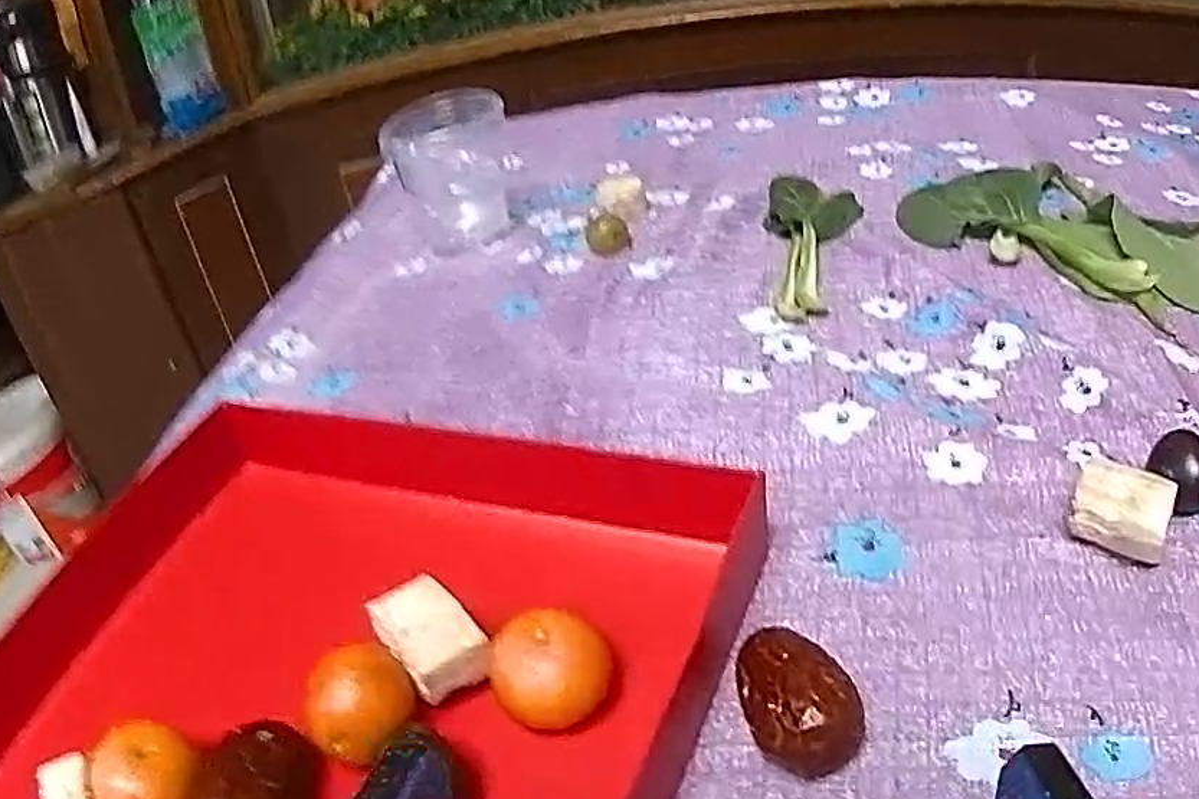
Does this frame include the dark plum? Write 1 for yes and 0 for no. 1
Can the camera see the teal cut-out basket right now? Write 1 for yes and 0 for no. 0
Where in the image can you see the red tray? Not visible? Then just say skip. 497,471
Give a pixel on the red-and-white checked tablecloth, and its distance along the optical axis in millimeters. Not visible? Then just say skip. skip
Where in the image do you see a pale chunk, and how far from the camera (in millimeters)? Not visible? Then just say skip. 1126,514, 253 mm
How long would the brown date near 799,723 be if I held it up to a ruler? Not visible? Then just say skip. 43 mm
